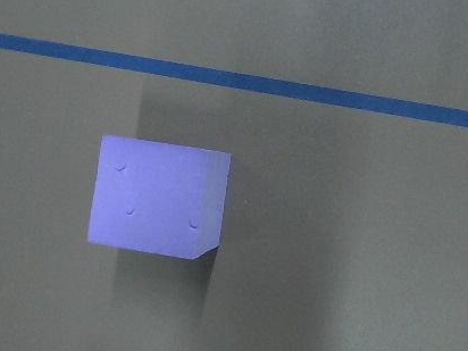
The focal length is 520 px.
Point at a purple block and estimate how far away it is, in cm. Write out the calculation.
Position in the image: (159, 194)
Edge pixels: (94, 188), (222, 208)
Apparent size = √((222 - 94)² + (208 - 188)²) = 130 px
True size ≈ 7.7 cm
Distance = focal length × true size / apparent size = 520 × 7.7 / 130 = 30.8 cm
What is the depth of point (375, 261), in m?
0.33
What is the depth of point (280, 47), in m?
0.34
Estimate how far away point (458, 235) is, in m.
0.33
